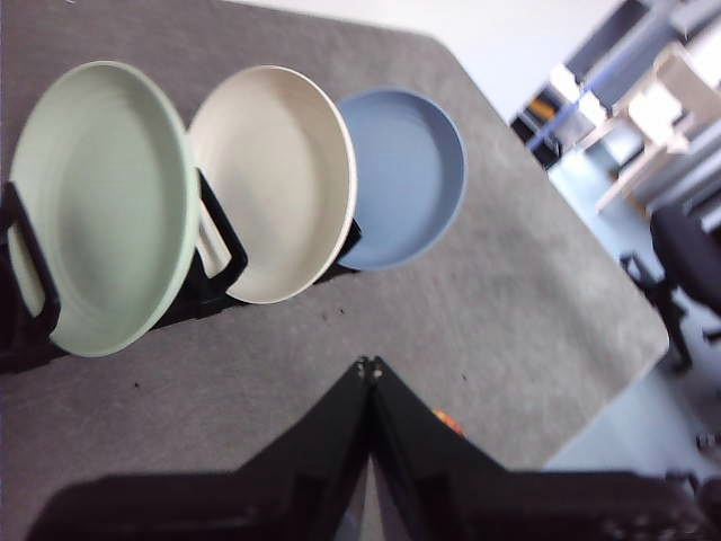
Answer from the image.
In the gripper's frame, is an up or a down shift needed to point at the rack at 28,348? Move the gripper down.
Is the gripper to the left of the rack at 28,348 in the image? Nope.
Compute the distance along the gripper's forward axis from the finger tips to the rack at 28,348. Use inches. It's 8.7 in.
